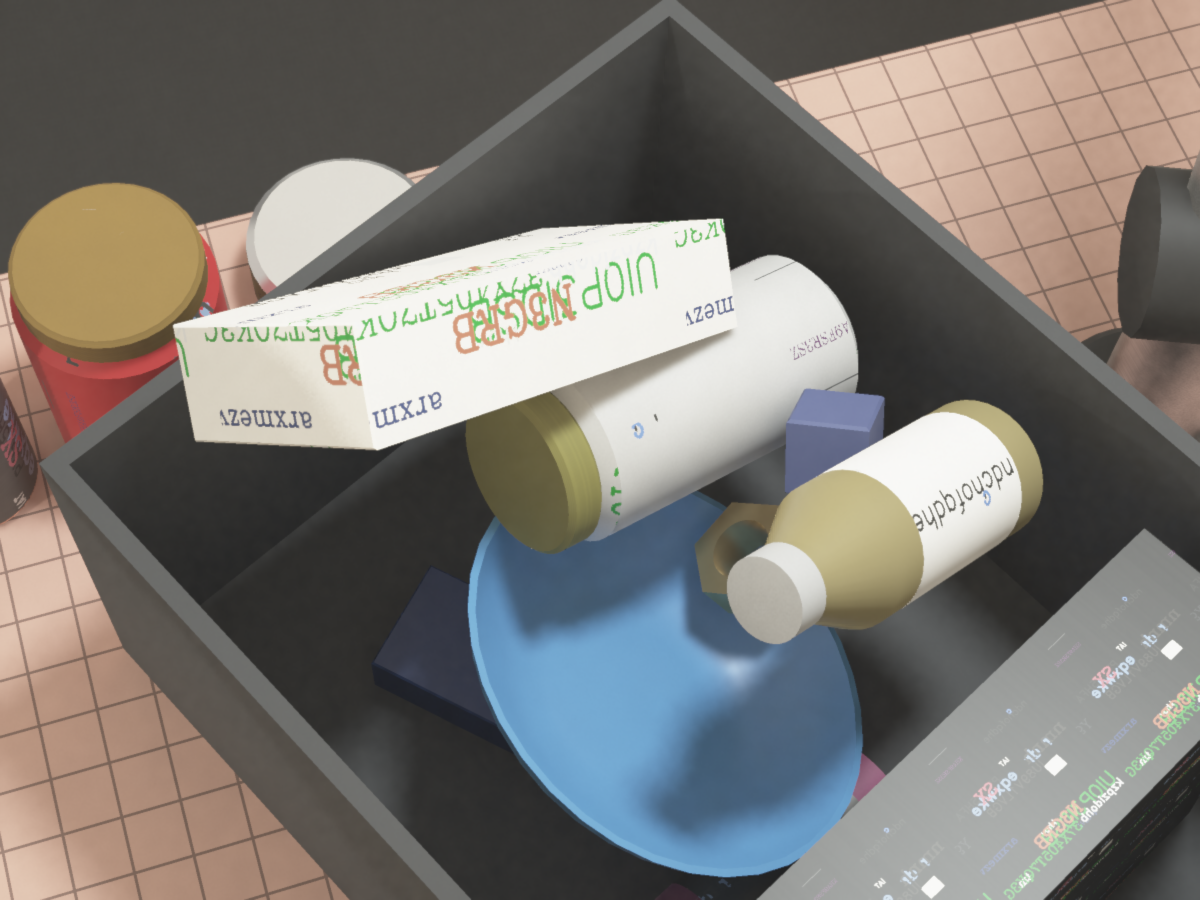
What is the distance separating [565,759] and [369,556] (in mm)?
160

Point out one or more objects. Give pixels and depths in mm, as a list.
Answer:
- box (452,334): 666 mm
- bowl (662,698): 818 mm

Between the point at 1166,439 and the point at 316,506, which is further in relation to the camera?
the point at 316,506

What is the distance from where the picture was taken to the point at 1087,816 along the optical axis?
2.250 ft

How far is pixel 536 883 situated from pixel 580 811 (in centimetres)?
11.9

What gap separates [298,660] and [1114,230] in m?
0.422

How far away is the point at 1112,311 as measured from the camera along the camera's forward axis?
964mm

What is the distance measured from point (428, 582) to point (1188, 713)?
31.0 cm

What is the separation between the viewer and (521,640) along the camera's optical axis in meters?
0.797

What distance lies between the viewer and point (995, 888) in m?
0.674

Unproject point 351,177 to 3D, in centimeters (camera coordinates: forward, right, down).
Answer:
(94.3, -11.0, -12.1)

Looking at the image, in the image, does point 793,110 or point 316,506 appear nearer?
point 793,110

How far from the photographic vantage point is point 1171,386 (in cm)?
83.8

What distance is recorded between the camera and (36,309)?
81.0 centimetres

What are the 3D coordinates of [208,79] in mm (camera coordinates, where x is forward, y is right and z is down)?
(1787, -328, -311)

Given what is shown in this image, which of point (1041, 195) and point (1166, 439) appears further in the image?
point (1041, 195)

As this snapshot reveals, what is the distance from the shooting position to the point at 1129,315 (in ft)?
2.632

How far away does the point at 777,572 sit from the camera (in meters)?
0.673
